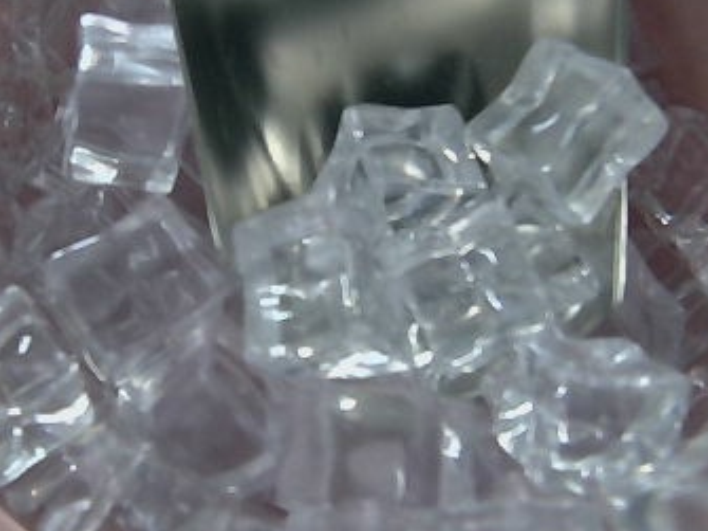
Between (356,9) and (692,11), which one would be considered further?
(692,11)

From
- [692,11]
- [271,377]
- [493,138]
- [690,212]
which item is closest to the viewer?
[271,377]

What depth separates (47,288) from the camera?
0.172m

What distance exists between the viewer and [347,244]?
0.166 m

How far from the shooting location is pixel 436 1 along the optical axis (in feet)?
0.666

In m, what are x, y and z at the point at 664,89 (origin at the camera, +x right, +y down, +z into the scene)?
(0.075, -0.043, 0.242)

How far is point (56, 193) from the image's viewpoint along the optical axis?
189mm

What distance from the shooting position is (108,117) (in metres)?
0.196

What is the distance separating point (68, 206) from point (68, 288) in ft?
0.077

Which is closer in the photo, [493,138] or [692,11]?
[493,138]

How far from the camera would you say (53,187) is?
7.49 inches

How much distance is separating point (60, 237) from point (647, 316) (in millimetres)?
115

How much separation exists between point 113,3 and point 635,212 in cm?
12.2

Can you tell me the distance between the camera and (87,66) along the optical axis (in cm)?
19.6

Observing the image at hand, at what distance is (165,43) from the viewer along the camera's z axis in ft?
0.659

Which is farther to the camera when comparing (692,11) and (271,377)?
(692,11)

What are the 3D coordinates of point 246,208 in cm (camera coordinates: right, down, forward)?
(-2.0, -1.1, 18.3)

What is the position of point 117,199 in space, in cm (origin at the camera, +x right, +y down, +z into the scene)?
(-4.7, -1.3, 19.1)

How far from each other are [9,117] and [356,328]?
0.273 ft

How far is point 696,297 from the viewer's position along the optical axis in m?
0.203

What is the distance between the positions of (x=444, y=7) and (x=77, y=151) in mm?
81

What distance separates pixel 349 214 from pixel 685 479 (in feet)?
0.219

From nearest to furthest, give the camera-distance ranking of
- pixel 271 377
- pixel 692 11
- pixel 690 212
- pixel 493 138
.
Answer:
pixel 271 377 < pixel 493 138 < pixel 690 212 < pixel 692 11
